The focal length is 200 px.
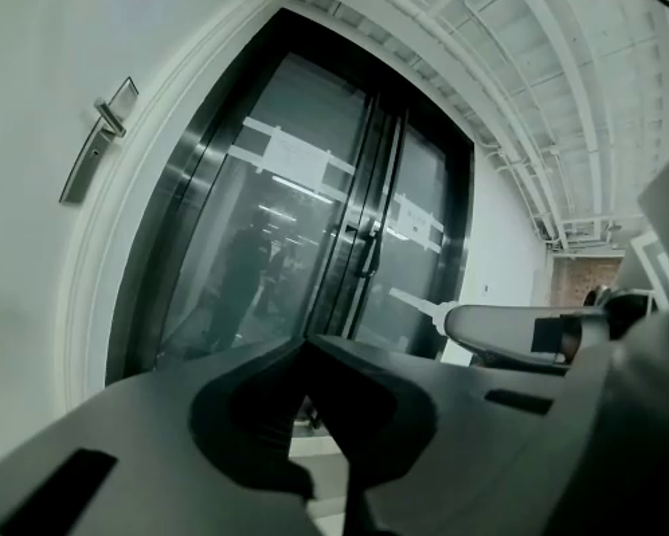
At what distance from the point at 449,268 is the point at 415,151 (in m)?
0.882

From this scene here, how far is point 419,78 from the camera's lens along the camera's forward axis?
1160 mm

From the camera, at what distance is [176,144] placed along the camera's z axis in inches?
21.52

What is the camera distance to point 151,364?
2.189ft

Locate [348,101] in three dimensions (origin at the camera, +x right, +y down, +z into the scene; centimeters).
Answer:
(12.2, -102.7, 102.0)

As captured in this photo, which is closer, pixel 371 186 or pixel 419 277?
pixel 371 186

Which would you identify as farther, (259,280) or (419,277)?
(419,277)

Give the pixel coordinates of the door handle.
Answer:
[109,118]

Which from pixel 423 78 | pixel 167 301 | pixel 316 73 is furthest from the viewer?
pixel 423 78

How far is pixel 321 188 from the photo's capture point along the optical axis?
976mm

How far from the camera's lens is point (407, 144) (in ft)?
4.079

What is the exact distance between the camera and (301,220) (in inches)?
37.14

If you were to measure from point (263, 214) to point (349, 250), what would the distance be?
0.480 metres

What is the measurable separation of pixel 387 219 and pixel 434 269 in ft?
2.009

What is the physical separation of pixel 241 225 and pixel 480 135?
227.8 centimetres

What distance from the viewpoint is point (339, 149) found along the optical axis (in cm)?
100.6

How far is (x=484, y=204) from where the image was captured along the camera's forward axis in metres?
1.554

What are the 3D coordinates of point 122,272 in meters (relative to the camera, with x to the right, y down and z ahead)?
(-0.757, 0.044, 0.506)
